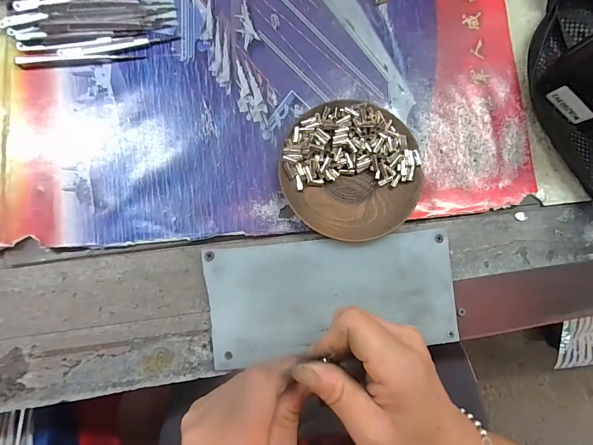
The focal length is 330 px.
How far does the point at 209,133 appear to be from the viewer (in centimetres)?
28.9

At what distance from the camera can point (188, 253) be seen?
0.913ft

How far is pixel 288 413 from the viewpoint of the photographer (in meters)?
0.213

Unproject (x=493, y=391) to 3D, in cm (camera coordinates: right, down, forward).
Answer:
(55.2, 47.3, 87.8)

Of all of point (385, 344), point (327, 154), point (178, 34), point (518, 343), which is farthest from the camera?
point (518, 343)

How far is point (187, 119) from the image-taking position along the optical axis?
0.290 meters

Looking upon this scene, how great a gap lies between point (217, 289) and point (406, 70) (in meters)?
0.252

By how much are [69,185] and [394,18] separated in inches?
12.24

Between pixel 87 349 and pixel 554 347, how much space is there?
3.557ft

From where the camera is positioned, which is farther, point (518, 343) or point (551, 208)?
point (518, 343)

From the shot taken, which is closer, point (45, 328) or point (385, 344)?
point (385, 344)

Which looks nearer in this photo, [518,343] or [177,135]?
[177,135]

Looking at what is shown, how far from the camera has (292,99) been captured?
293mm

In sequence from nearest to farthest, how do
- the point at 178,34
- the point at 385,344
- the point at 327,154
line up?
the point at 385,344, the point at 327,154, the point at 178,34

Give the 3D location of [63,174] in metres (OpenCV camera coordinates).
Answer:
(-0.179, -0.037, 0.282)

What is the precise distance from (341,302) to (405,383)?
96 millimetres

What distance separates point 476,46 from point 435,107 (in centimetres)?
7.5

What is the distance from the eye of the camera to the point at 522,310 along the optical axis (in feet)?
0.890

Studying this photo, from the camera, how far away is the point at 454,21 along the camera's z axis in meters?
0.301

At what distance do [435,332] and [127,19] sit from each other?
0.362 m

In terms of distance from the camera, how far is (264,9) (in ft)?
0.983

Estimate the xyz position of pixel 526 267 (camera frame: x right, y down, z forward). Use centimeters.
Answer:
(20.8, 4.1, 27.9)

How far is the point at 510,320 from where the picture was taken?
0.269 meters
